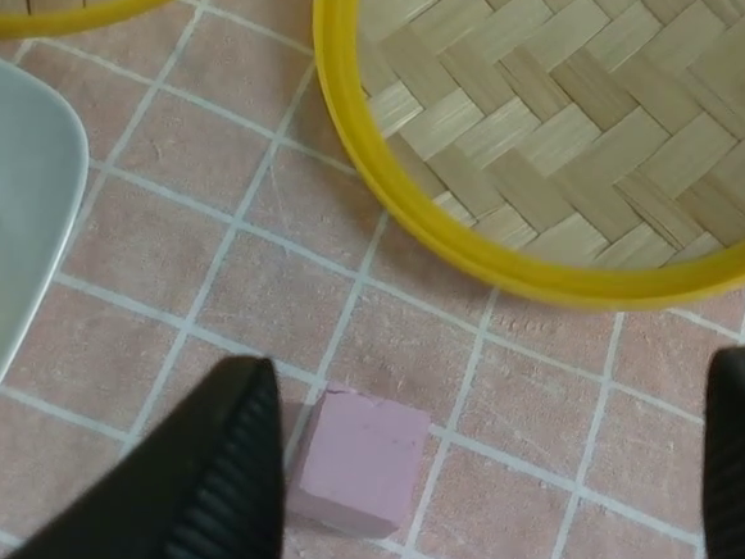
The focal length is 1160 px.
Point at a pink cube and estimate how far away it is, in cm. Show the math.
Pixel: (363, 439)
Edge pixels: (341, 530), (379, 399)
Span in pixels = √((379 − 341)² + (530 − 399)²) = 136 px
Real span ≈ 4.2 cm
Distance from the camera = focal length × real span / span in pixels = 1160 × 4.2 / 136 = 35.8 cm
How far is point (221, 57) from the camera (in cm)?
44.6
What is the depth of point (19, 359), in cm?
38.0
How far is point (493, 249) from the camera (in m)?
0.424
